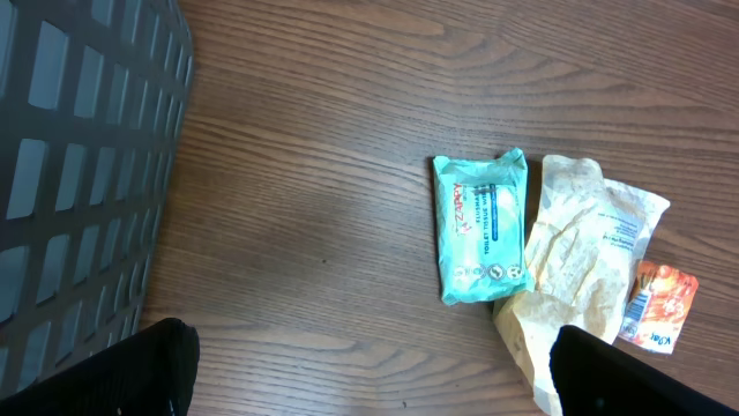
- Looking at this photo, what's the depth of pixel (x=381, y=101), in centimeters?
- Roughly 31.6 centimeters from the viewpoint.
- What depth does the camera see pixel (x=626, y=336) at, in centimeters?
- It's about 33.5 centimeters away.
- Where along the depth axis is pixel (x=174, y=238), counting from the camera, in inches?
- Close to 12.1 inches.
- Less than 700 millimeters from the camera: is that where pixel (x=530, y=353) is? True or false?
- True.
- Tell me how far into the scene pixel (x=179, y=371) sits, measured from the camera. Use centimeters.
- Its depth is about 9.3 centimeters.
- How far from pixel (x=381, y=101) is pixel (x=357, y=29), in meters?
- It comes to 0.061 meters.
